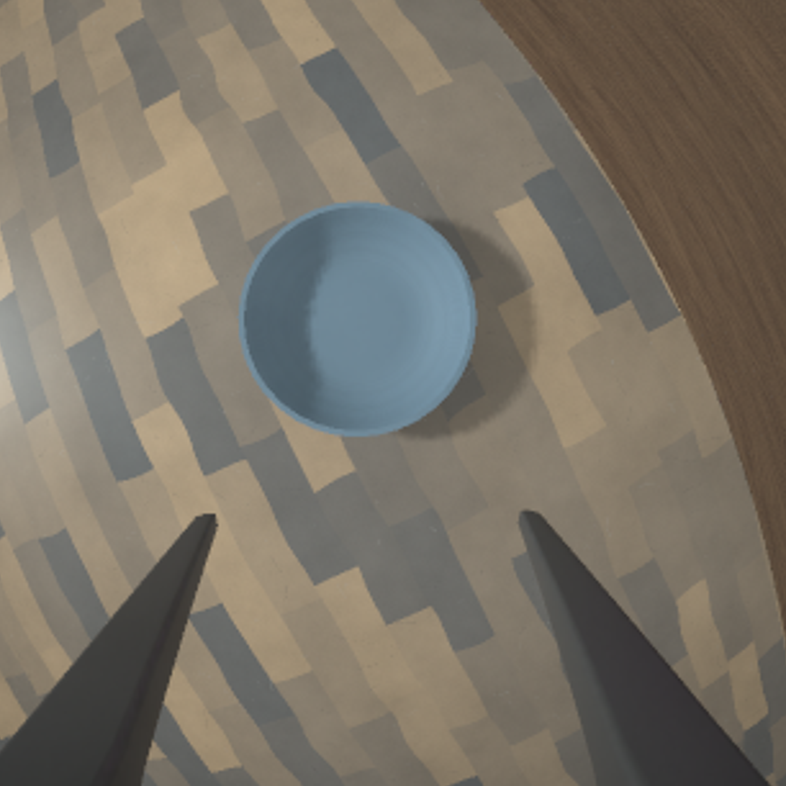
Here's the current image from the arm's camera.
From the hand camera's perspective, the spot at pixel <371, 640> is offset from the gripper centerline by 168 mm down.
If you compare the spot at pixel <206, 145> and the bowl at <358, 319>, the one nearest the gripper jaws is the bowl at <358, 319>.
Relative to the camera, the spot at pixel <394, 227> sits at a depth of 255 mm.
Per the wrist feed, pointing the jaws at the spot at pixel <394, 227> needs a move up.
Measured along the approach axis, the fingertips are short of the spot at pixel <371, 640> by 91 mm.
